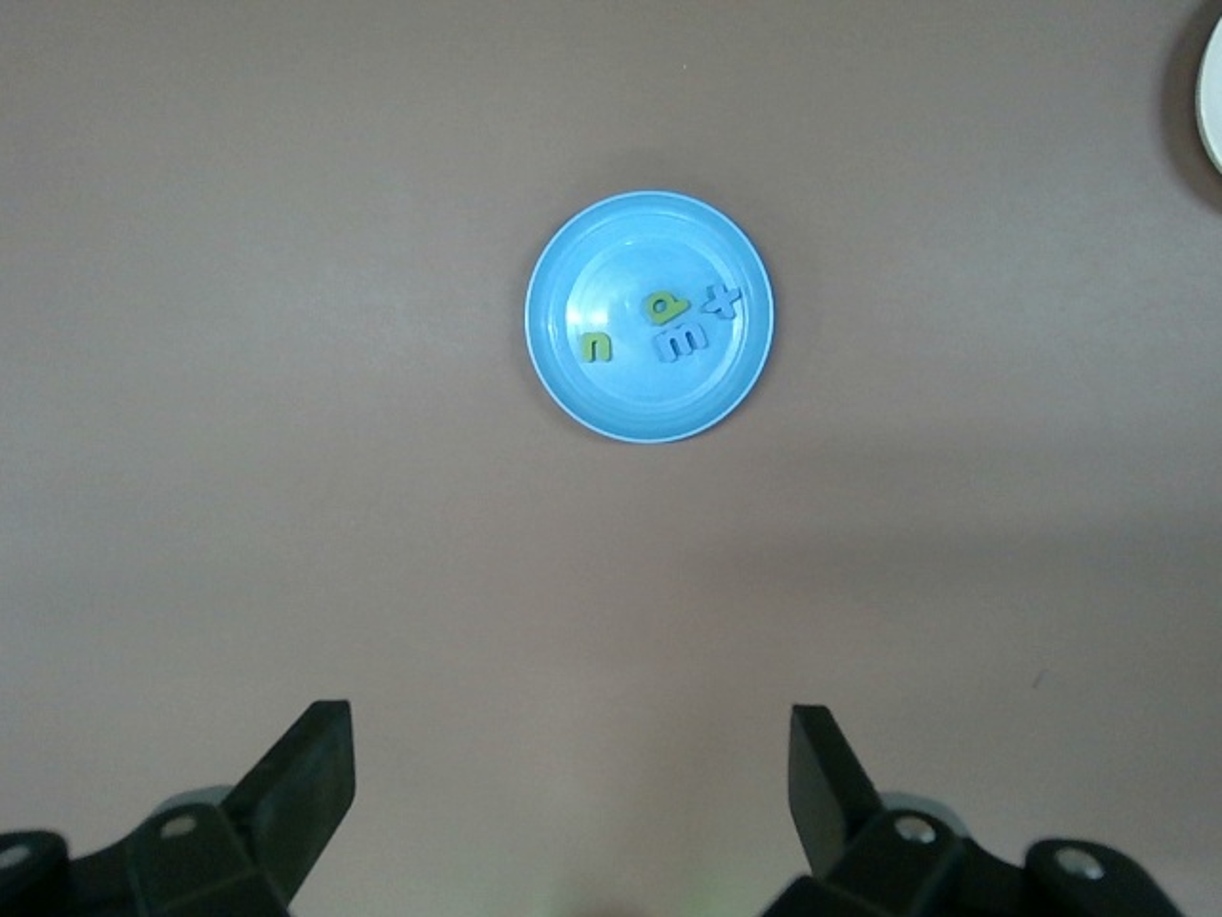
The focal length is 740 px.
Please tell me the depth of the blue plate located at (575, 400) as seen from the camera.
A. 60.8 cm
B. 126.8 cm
A. 60.8 cm
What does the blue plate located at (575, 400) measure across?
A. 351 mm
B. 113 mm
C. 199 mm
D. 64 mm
C. 199 mm
